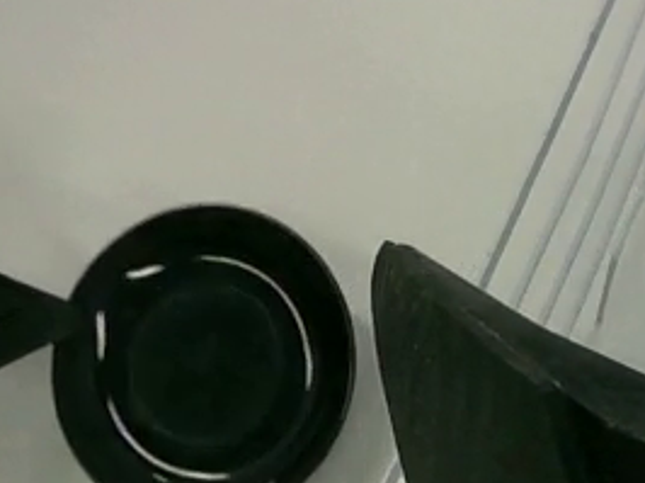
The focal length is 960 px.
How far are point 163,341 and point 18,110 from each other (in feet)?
0.820

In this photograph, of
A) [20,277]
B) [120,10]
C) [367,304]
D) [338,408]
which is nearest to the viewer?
[338,408]

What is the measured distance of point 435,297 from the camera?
0.409 feet

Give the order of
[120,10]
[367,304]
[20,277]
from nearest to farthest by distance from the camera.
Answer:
[367,304]
[20,277]
[120,10]

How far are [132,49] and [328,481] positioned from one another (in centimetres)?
32.7

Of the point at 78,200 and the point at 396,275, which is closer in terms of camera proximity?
the point at 396,275

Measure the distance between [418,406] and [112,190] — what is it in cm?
47.7

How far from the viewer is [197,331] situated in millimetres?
486

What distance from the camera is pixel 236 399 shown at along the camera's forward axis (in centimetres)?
46.8

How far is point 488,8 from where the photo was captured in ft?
1.894

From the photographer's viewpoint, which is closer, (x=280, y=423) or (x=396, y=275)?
(x=396, y=275)

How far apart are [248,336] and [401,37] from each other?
0.216m

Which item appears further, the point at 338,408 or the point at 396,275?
the point at 338,408

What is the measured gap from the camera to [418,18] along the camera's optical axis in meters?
0.589

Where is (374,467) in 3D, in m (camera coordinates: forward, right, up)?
(0.463, 0.022, -0.103)

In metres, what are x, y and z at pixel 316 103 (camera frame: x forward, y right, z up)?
(0.576, -0.004, 0.083)

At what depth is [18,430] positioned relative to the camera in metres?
0.521

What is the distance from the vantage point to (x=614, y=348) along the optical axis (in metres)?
0.462

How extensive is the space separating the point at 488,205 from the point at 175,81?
223mm

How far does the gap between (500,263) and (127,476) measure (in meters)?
0.209

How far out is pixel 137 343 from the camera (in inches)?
19.13

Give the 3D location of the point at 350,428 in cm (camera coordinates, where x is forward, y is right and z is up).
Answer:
(47.5, 1.1, -8.8)

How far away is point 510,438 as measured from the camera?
99 millimetres
